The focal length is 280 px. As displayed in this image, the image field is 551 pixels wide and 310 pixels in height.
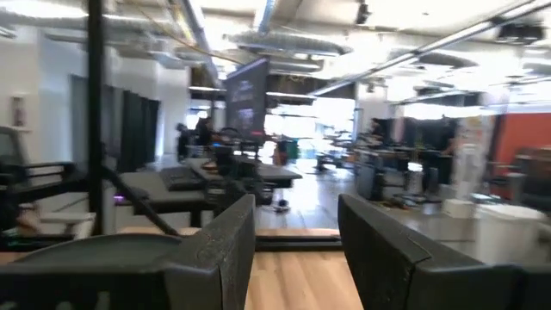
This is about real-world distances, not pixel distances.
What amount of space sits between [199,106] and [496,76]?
556.9 centimetres

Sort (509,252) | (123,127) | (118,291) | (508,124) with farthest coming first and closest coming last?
1. (123,127)
2. (508,124)
3. (509,252)
4. (118,291)

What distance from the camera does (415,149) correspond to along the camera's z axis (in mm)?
4812

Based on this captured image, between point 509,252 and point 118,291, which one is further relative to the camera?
point 509,252

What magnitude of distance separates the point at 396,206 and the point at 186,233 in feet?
14.744

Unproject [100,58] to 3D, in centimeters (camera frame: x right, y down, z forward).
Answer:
(-44.7, -25.6, 71.2)

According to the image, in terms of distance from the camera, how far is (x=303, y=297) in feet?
1.976

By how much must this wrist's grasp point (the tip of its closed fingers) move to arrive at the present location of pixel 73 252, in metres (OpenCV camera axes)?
(-0.223, 0.082, 0.183)

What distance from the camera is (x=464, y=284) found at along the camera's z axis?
0.047m

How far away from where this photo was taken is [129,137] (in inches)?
200.58

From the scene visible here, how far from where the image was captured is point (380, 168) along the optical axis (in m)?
5.169

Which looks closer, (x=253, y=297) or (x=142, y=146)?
(x=253, y=297)

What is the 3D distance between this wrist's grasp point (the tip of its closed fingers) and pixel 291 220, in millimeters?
3586

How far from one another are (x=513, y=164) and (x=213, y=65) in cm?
512.2

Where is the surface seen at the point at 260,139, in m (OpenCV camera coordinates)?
(-0.060, -0.081, 1.232)

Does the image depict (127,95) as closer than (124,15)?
No

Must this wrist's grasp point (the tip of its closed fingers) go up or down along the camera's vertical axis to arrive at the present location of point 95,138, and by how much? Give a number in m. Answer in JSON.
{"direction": "up", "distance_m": 0.069}

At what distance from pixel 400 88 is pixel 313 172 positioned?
8.261 feet

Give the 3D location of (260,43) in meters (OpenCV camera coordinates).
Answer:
(-0.241, -2.007, 4.907)

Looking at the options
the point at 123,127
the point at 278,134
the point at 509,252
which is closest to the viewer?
the point at 509,252

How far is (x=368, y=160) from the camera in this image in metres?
5.699

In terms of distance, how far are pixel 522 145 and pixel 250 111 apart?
4.641 meters

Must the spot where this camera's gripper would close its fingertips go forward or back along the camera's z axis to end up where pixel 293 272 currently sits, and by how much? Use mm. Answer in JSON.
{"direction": "forward", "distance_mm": 598}

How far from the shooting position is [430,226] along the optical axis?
3.758 m

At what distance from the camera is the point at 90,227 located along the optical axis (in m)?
0.728

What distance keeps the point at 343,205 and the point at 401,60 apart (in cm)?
628.5

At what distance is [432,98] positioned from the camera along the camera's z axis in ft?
17.888
